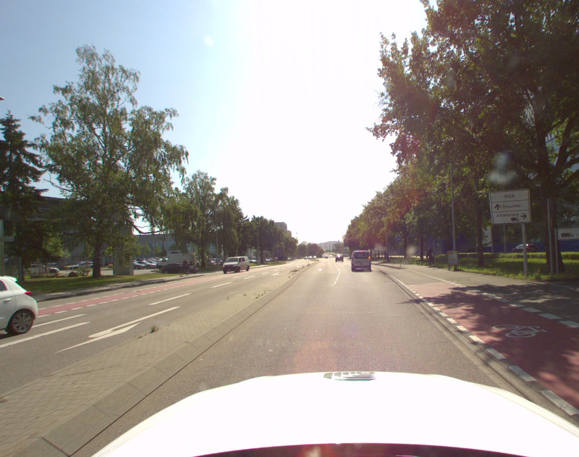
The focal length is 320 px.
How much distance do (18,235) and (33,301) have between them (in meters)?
27.2

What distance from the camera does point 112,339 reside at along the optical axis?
6.66m

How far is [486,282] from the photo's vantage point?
11.4 meters

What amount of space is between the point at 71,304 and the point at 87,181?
19.4m

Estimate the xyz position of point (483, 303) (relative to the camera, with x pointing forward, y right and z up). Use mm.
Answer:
(7404, 5116, -1935)

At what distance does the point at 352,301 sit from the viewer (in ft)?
31.4

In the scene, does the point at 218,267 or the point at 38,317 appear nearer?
the point at 38,317

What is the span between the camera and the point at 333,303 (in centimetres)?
927

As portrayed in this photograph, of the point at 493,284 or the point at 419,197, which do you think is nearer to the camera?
the point at 493,284

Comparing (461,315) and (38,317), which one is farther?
(38,317)

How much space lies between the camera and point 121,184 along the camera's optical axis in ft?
104

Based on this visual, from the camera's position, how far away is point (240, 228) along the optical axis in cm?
5972

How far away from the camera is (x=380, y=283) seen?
15.0 metres

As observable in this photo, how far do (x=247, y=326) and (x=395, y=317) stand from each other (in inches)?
131

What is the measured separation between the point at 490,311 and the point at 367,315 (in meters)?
2.89

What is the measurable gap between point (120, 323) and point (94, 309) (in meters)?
5.17

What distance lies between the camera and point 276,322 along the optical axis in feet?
23.4

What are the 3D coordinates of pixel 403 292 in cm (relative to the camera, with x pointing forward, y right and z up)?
(1144, 445, -241)

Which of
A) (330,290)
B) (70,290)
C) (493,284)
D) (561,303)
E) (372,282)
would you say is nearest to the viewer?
(561,303)

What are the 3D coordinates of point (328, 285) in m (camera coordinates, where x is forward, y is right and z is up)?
(15.26, 2.03, -2.76)

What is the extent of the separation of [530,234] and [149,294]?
27505 millimetres

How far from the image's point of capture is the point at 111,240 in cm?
3440

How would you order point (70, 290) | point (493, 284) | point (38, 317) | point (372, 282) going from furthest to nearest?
point (70, 290)
point (372, 282)
point (493, 284)
point (38, 317)
